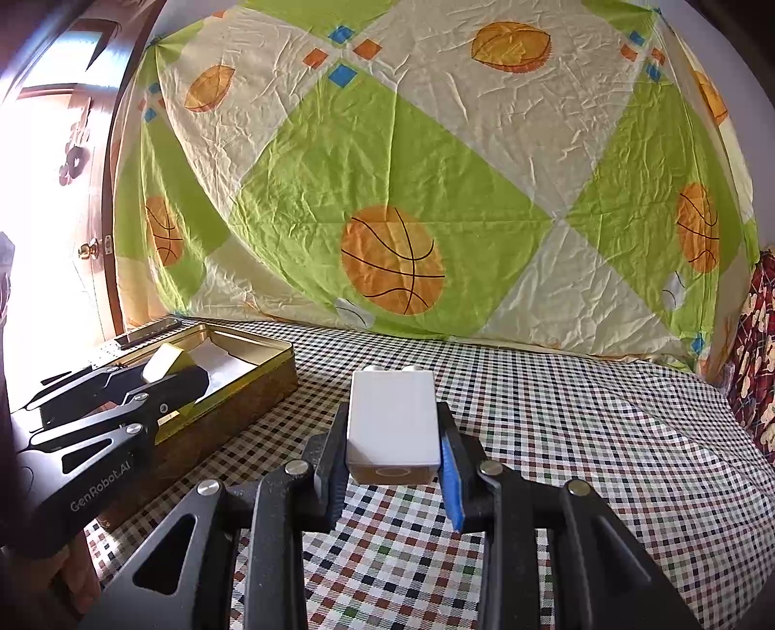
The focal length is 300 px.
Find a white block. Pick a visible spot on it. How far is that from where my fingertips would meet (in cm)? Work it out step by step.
Where the fingertips would meet: at (393, 415), depth ≈ 12.9 cm
White block: at (394, 420), depth ≈ 9.9 cm
Forward = object depth − fingertip depth = 9.9 − 12.9 = -3.0 cm
Right of the fingertips ≈ 0.0 cm
Down from the fingertips ≈ -0.7 cm
Total distance = √(forward² + right² + down²) = √((-3.0)² + 0.0² + (-0.7)²) = 3.1 cm
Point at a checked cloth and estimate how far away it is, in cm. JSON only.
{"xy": [574, 410], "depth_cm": 29.0}
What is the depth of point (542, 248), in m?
0.367
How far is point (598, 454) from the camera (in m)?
0.216
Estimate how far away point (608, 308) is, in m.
0.367
